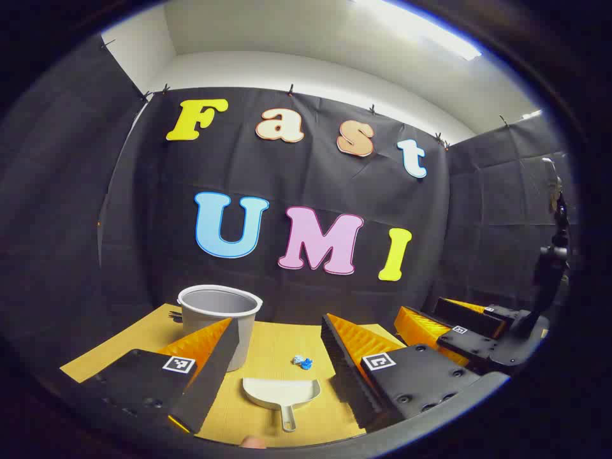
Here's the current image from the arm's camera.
Quick one: depth of pixel (121,259)?
Answer:
Approximately 69.7 cm
Quick one: depth of the yellow tabletop at pixel (275,348)?
Answer:
Approximately 63.5 cm
Quick one: depth of pixel (211,275)?
Answer:
Approximately 85.2 cm
Quick one: depth of pixel (409,240)?
Answer:
Approximately 105.4 cm
Quick one: depth of pixel (398,165)?
Answer:
Approximately 110.8 cm
Quick one: depth of pixel (263,206)?
Answer:
Approximately 92.5 cm
does the camera sit more than 80 cm from pixel (319,172)
Reply YES or NO.
Answer:
YES
